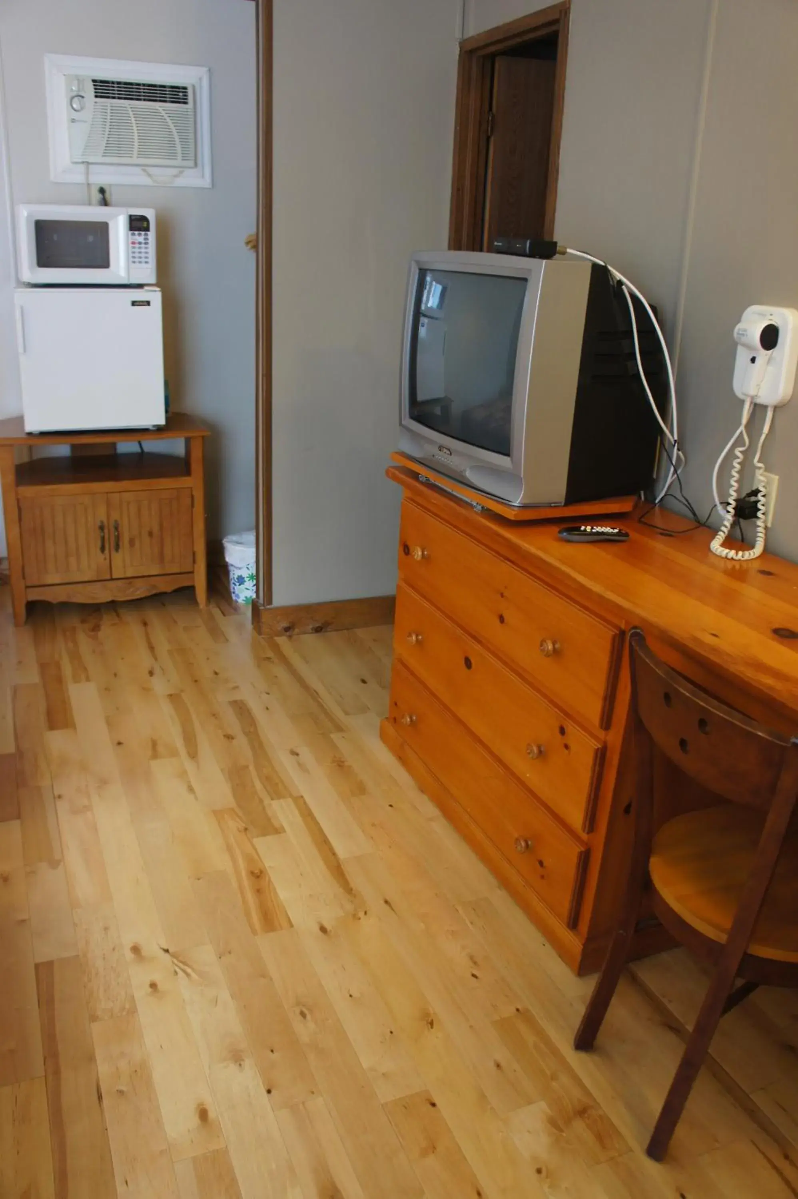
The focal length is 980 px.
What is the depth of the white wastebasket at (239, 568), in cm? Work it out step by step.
Opposite edges: (238, 532), (241, 605)
Actual size parallel to the image plane ~ 28.7 cm
Size in pixels = sqrt((241 - 238)**2 + (605 - 532)**2) = 73 px
Distance from the camera = focal length * actual size / size in pixels = 980 * 28.7 / 73 = 385.3 cm
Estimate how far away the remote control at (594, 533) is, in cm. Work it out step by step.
Opposite edges: (558, 534), (628, 532)
Actual size parallel to the image plane ~ 15.1 cm
Size in pixels = sqrt((628 - 558)**2 + (534 - 532)**2) = 70 px
Distance from the camera = focal length * actual size / size in pixels = 980 * 15.1 / 70 = 211.4 cm
